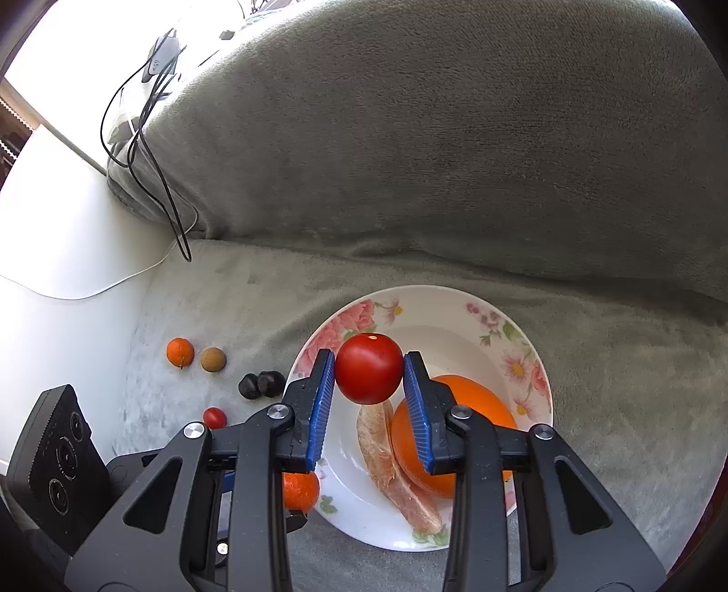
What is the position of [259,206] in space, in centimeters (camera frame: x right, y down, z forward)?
(-10.6, -8.1, 25.7)

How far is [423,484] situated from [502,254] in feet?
0.52

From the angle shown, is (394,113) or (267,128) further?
(267,128)

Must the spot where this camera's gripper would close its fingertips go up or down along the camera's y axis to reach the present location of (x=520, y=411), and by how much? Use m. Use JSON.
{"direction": "down", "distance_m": 0.037}

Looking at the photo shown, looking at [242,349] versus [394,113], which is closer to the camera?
[394,113]

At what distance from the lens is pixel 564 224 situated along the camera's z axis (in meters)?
0.13

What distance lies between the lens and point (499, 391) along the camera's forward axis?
5.95 inches

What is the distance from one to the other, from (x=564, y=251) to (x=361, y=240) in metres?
0.17

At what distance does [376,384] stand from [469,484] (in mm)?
65

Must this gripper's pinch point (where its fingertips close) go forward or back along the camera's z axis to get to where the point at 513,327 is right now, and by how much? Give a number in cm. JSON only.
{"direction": "forward", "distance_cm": 2.0}

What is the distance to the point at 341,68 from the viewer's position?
9.5 cm

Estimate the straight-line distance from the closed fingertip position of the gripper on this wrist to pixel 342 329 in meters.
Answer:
0.07

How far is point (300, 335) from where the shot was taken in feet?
0.79

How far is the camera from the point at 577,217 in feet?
0.40

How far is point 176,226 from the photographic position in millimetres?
420

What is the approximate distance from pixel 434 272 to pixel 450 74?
158 mm

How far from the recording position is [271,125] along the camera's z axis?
5.61 inches

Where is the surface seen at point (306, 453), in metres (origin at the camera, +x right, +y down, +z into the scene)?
(-0.016, 0.044, 0.064)

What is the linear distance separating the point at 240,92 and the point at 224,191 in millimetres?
148

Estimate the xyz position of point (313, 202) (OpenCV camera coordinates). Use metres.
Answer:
(-0.043, -0.070, 0.223)

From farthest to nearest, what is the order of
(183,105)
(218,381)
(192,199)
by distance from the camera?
(192,199) > (218,381) > (183,105)

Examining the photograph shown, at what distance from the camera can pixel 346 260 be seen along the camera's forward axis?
0.849 feet

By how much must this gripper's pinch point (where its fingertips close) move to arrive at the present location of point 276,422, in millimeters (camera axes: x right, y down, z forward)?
(-27, 3, -58)

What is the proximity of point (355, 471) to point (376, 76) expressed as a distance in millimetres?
234

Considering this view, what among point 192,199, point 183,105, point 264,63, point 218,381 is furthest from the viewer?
point 192,199

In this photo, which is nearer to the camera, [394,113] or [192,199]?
[394,113]

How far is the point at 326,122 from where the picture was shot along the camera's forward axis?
0.430ft
